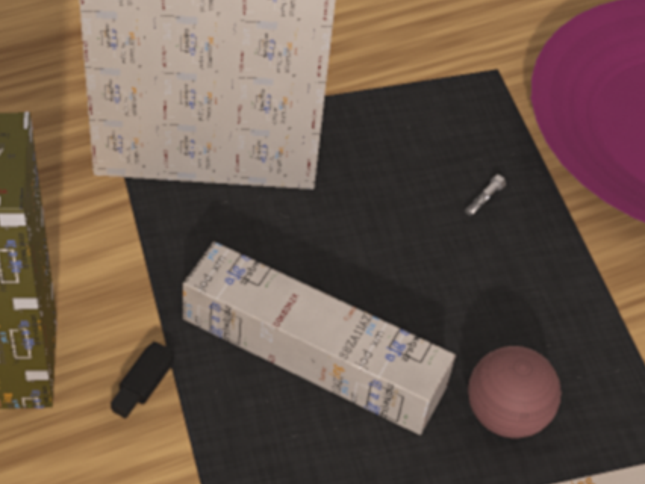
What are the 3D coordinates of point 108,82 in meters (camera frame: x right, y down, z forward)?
(-0.143, -0.106, 0.902)

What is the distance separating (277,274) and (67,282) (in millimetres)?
148

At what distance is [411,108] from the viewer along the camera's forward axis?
104.3 cm

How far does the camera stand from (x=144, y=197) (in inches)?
38.17

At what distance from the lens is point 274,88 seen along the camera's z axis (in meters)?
0.904

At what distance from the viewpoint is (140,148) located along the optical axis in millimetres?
954

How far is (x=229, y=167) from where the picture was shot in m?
0.968

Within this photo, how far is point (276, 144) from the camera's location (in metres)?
0.948

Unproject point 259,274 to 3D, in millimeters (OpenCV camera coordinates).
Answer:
(-41, 21, 885)

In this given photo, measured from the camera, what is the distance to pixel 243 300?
87.1 centimetres

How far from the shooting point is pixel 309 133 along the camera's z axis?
3.080 ft

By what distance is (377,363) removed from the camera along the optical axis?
2.789 feet

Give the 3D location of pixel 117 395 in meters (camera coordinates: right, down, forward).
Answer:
(-0.129, 0.097, 0.855)
